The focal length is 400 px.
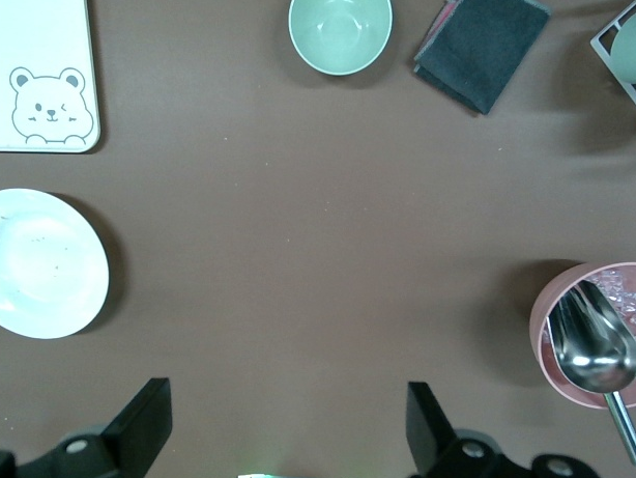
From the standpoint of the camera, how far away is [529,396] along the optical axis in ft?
2.00

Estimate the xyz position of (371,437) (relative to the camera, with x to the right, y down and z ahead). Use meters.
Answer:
(0.086, 0.320, 0.640)

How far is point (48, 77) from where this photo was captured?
21.43 inches

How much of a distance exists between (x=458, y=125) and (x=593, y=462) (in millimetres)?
574

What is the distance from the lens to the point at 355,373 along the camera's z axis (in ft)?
2.03

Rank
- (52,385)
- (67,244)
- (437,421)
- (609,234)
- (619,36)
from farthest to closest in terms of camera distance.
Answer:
1. (52,385)
2. (67,244)
3. (609,234)
4. (619,36)
5. (437,421)

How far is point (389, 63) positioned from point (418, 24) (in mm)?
58

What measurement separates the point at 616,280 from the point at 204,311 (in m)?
0.58

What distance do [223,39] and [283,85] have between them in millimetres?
97

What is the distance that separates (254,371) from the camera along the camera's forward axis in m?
0.63

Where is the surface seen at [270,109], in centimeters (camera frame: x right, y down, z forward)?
(-6.3, -17.4, 54.1)

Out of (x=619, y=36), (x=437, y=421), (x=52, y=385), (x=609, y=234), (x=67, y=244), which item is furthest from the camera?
(x=52, y=385)

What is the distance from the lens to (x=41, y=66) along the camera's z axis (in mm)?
542

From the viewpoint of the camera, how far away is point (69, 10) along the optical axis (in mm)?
526

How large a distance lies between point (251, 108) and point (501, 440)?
2.078 feet

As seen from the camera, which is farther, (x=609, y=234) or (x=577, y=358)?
(x=609, y=234)

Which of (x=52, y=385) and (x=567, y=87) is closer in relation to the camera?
(x=567, y=87)

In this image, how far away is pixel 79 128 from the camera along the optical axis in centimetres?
55.5

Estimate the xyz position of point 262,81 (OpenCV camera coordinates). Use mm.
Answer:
(-74, -209, 534)

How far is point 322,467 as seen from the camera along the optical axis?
65.7 centimetres

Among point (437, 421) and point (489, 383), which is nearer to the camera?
point (437, 421)

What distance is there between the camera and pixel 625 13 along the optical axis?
48.6cm

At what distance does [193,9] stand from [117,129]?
0.622 ft
